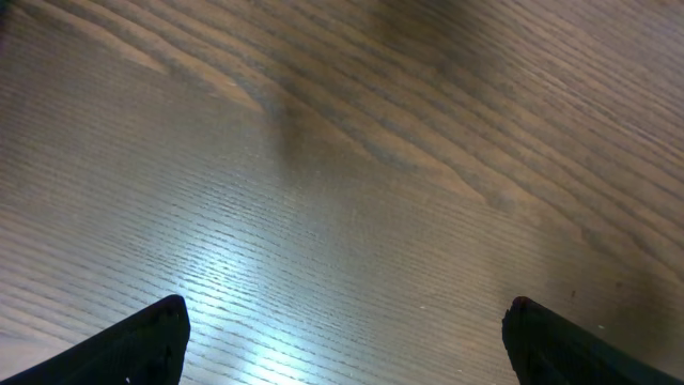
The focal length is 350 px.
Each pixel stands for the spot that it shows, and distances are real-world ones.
distance point <569, 356> to point <442, 132>: 18.0 cm
estimated depth of point <41, 203>: 20.6 cm
point <148, 225> depth: 21.5 cm
sensor-to-point <162, 118> distance: 21.0 cm
